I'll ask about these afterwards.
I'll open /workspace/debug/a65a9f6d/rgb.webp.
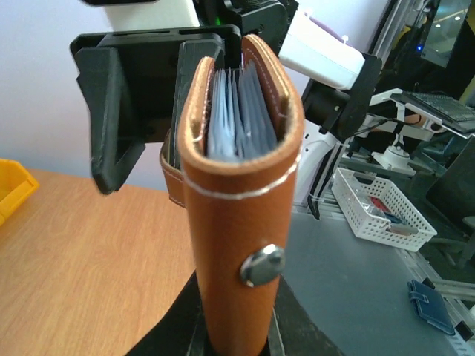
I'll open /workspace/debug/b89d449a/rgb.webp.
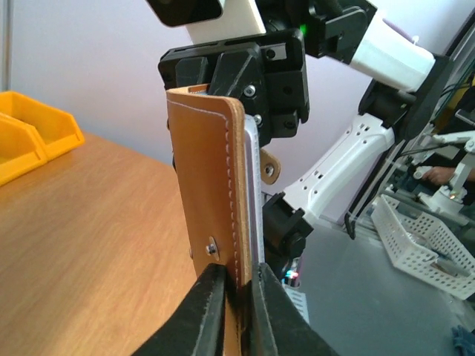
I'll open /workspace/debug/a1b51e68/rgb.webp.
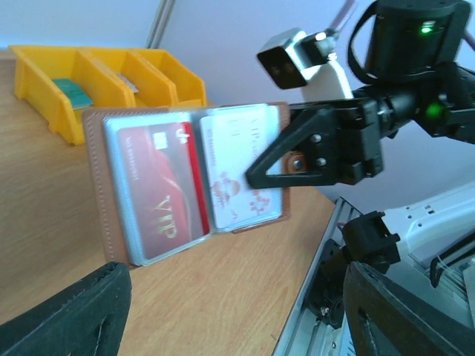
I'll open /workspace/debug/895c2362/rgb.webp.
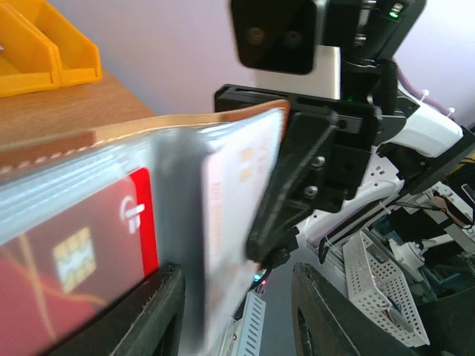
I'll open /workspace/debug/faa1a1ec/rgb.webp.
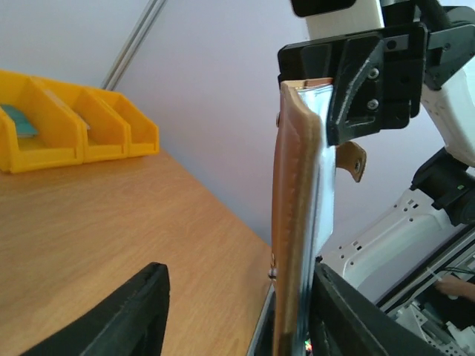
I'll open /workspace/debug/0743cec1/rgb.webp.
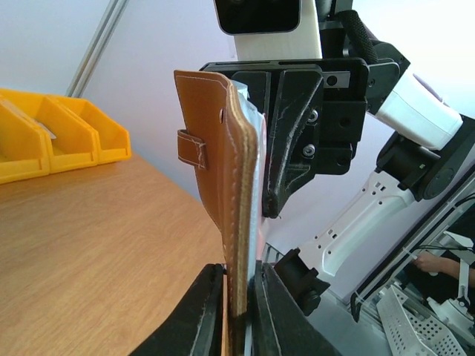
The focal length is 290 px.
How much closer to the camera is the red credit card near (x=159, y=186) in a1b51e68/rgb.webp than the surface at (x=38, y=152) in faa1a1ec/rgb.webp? 9.1 in
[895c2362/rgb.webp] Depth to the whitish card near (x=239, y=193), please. 4.1 in
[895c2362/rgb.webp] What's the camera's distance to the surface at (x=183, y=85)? 28.8 in
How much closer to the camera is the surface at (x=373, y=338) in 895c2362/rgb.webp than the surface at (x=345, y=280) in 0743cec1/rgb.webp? 29.3 in
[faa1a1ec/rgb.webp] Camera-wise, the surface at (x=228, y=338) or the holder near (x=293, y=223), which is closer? the holder near (x=293, y=223)
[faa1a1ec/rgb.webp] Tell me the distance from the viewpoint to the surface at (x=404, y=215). 17.1 in
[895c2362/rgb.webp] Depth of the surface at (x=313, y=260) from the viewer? 30.5 in
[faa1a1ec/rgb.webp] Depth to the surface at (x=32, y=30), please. 24.2 in
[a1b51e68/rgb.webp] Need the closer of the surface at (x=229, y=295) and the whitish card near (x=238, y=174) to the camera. the whitish card near (x=238, y=174)
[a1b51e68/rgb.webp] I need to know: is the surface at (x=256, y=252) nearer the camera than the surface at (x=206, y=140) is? no
